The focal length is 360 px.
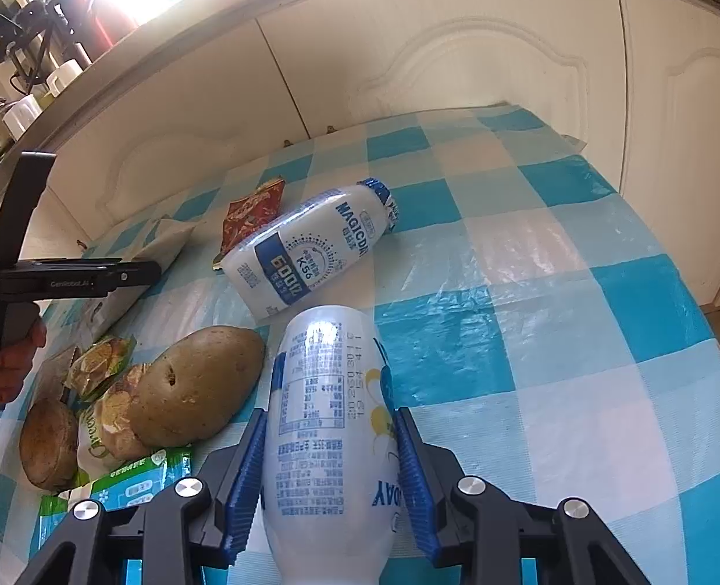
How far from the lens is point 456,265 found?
0.18 meters

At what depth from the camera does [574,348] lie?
0.13 meters

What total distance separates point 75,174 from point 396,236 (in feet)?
1.59

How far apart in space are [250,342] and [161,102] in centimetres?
35.0

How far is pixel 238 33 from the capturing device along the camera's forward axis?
0.934 feet

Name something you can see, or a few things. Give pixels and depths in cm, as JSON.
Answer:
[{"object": "smaller potato", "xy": [49, 444], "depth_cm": 14.1}, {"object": "checked blue-and-white tablecloth", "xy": [555, 305], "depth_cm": 14.5}, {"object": "larger potato", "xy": [200, 386], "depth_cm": 14.2}, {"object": "cream cabinet doors", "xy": [479, 60], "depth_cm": 30.6}, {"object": "white bottle", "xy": [328, 438], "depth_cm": 8.6}]

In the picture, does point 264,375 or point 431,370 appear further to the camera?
point 264,375

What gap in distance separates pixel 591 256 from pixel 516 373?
0.08 meters

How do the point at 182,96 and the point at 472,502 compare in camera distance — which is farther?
the point at 182,96

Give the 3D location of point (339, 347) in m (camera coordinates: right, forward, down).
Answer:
(-0.006, 0.106, 0.016)

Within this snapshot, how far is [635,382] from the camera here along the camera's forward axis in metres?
0.11

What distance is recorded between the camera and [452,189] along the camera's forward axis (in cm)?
23.0

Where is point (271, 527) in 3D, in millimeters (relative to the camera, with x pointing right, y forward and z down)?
(-23, 77, 61)

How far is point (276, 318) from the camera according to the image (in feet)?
0.61

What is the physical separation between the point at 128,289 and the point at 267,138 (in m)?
0.24

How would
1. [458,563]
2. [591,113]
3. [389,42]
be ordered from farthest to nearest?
1. [591,113]
2. [389,42]
3. [458,563]

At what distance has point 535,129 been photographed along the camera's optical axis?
0.27 meters

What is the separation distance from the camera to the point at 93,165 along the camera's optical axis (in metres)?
0.37
